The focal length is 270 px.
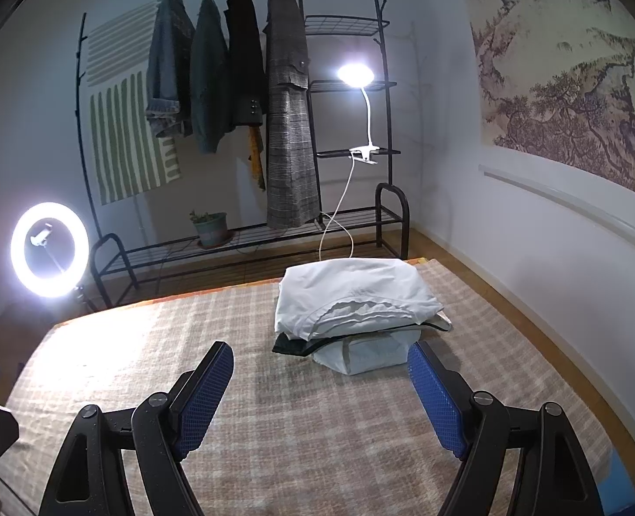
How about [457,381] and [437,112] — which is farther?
[437,112]

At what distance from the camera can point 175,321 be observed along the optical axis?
49.8 cm

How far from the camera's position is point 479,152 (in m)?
0.94

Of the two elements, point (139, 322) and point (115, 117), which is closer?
point (139, 322)

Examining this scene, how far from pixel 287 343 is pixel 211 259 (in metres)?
1.20

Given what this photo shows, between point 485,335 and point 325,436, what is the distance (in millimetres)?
320

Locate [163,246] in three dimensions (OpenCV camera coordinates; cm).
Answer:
(-79.0, -6.7, 120.9)

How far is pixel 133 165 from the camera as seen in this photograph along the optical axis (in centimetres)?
88.6

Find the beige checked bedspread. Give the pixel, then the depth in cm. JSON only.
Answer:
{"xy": [282, 441], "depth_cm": 26.4}

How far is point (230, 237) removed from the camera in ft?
3.73

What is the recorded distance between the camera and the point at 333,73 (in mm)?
1216

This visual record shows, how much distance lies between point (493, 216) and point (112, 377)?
133.6 cm

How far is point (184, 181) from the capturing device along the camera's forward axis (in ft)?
4.39

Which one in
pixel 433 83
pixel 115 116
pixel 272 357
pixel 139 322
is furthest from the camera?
pixel 433 83

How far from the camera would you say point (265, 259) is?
1391 mm

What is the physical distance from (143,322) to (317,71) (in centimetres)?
140.6

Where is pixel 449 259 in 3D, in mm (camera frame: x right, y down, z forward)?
(689, 0, 1285)

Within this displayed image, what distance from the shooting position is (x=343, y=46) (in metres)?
1.15
